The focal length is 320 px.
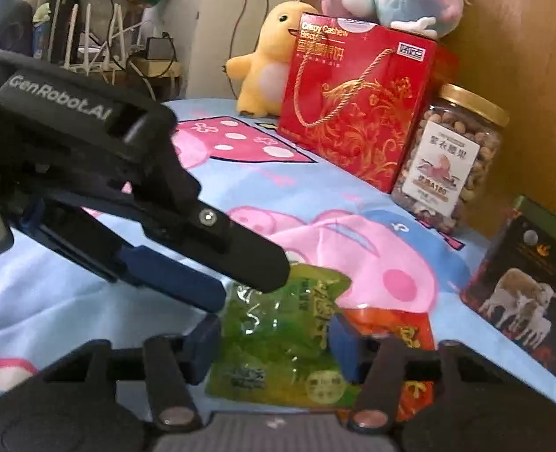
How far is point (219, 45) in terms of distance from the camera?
2.112ft

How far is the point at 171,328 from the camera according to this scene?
0.148 meters

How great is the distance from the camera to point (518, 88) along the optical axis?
312mm

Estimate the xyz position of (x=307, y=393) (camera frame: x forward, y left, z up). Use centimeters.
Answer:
(12.7, -1.3, -7.2)

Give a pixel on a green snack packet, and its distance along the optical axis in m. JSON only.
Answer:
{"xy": [277, 340], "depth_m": 0.139}

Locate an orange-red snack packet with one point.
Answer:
[395, 331]

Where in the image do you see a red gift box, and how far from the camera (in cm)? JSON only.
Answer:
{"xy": [361, 107], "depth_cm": 36.2}

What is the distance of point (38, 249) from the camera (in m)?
0.172

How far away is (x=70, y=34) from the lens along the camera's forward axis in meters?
0.482

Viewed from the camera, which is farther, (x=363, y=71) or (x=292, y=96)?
(x=292, y=96)

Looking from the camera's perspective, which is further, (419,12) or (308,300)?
(419,12)

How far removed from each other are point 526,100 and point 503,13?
0.126m

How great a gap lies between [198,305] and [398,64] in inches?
12.52

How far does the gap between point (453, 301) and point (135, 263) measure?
0.211m

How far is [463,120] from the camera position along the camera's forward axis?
0.279m

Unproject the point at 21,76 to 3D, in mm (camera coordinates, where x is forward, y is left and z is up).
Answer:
(51, 57, 35)

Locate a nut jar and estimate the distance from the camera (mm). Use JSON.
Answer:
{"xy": [449, 160], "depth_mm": 291}

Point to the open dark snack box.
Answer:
[554, 300]

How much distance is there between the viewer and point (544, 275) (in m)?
0.163

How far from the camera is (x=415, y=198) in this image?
330mm

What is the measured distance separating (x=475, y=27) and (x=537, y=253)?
350mm

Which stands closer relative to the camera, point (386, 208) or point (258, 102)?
point (386, 208)
